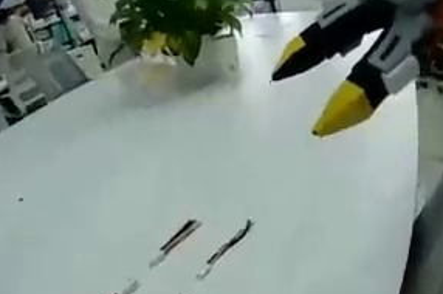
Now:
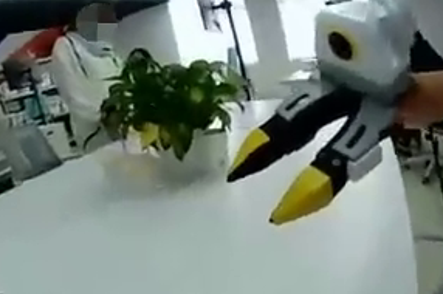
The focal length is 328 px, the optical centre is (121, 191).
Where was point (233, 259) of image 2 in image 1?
[232, 152]
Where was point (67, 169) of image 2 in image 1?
[87, 86]
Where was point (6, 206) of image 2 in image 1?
[30, 128]
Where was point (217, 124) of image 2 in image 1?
[226, 30]
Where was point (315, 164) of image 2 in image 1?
moved
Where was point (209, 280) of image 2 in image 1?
[208, 172]
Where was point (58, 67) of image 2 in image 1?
out of view
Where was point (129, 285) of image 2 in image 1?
[134, 179]
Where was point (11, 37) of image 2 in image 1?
out of view
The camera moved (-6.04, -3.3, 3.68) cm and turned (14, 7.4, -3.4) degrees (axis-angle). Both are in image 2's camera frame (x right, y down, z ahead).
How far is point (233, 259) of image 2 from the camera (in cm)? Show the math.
Match in image 1: (232, 152)
Lens distortion: too large to triangulate
Estimated depth ≈ 47.0 cm
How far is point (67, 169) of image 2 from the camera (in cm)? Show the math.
Match in image 1: (87, 86)
Lens distortion: too large to triangulate
Estimated depth ≈ 127.7 cm
